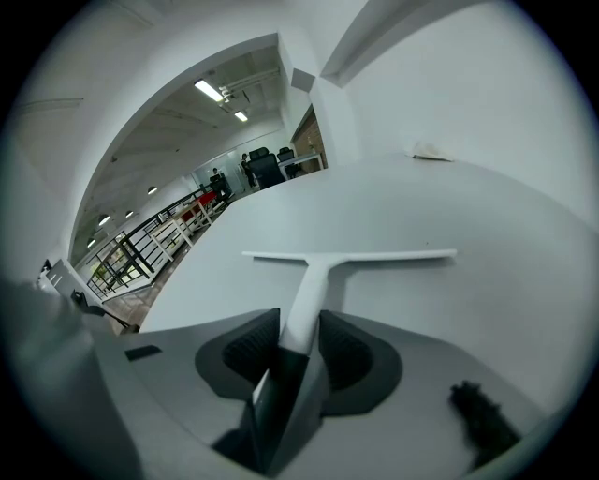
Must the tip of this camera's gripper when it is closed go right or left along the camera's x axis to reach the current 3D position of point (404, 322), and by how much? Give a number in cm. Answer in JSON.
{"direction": "right", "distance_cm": 8.1}

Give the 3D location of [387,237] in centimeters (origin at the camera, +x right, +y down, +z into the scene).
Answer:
(10.4, -0.4, 15.5)

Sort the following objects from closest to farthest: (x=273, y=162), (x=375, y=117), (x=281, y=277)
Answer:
1. (x=281, y=277)
2. (x=375, y=117)
3. (x=273, y=162)

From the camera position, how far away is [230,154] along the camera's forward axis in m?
4.521

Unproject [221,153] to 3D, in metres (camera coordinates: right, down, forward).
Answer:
(-3.063, -3.343, 4.433)

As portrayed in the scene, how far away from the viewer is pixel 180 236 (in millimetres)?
3148

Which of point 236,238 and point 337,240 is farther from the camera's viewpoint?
point 236,238

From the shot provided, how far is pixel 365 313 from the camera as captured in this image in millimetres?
97

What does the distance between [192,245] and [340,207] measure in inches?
118.43

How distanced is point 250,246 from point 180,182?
6472 millimetres

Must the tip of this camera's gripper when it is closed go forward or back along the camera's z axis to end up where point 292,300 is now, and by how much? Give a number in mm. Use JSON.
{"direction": "forward", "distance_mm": 22}

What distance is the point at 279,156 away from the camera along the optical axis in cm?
374.2

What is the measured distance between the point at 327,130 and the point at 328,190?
48.06 inches

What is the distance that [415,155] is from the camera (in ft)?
1.487

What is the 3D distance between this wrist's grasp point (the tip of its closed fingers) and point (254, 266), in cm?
10.5

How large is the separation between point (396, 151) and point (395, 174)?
0.597m

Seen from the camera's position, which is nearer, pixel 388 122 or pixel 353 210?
pixel 353 210

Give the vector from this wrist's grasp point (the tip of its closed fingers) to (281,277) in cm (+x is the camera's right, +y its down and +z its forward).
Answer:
(-1.7, -1.1, 5.2)

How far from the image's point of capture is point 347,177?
43.2 centimetres

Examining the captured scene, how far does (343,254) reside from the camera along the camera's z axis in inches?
5.49

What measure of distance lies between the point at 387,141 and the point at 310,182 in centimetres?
69.8

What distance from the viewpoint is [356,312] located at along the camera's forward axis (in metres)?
0.100

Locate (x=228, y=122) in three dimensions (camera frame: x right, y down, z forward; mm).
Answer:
(-2653, -4319, 3887)

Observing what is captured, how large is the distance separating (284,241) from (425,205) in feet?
0.779

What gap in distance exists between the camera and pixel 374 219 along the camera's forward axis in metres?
0.194

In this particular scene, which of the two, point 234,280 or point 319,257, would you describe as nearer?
point 319,257

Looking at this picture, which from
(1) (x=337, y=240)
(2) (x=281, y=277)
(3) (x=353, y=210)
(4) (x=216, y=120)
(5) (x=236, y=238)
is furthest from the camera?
(4) (x=216, y=120)
